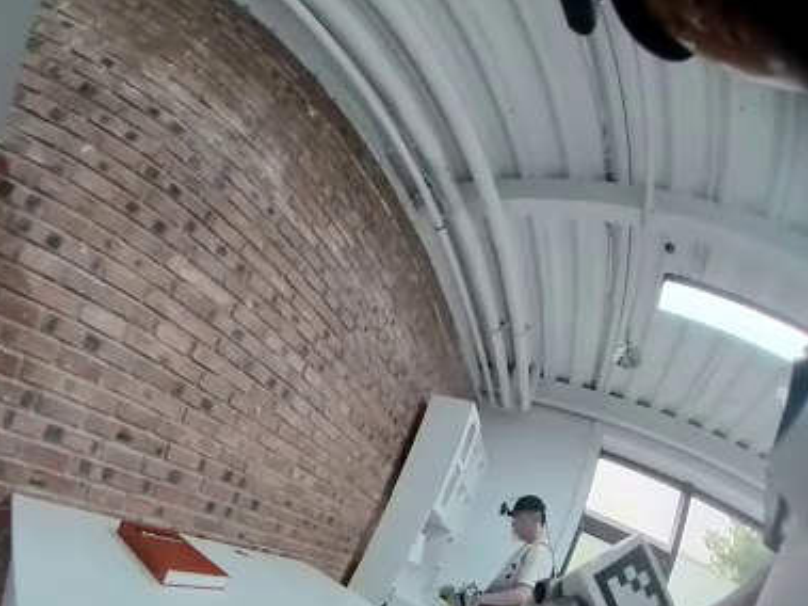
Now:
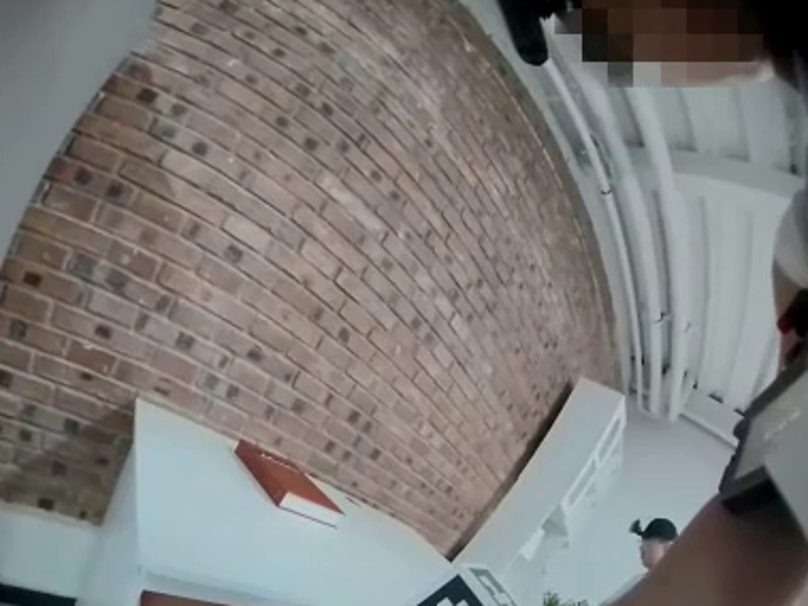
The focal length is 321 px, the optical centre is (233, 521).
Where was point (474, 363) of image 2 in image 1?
[331, 406]
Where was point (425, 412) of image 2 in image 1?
[293, 459]
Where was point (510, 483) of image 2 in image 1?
[385, 500]
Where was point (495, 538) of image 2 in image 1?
[383, 550]
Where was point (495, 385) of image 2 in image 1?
[354, 420]
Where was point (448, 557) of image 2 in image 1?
[342, 582]
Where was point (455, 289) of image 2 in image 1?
[304, 344]
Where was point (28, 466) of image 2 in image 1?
out of view
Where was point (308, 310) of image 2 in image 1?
[169, 387]
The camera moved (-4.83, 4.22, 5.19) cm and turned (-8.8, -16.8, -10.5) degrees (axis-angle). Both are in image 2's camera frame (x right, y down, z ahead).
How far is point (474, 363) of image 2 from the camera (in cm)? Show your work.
Same point in image 1: (331, 406)
Lens distortion: too large to triangulate
Depth ~ 96.7 cm
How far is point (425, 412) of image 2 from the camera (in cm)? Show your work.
Same point in image 1: (293, 459)
Lens distortion: too large to triangulate
Depth ~ 103.4 cm
